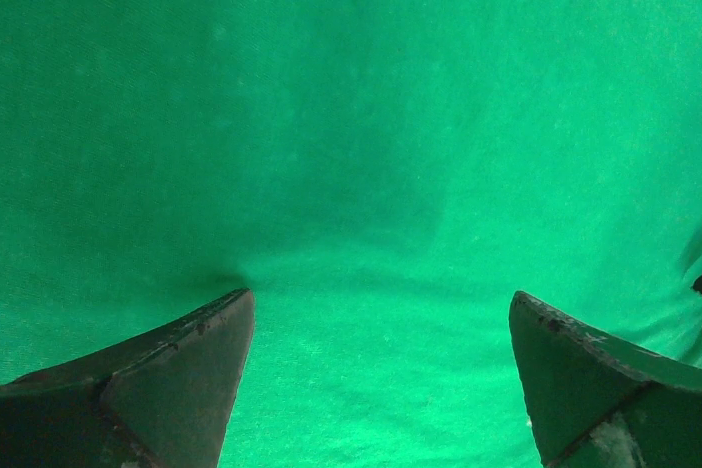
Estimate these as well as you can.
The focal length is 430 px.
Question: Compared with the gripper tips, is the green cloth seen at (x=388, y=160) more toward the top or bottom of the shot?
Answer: top

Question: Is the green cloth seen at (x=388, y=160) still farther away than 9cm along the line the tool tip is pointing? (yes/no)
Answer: no

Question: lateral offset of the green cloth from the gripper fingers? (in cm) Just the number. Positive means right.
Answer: 0.4

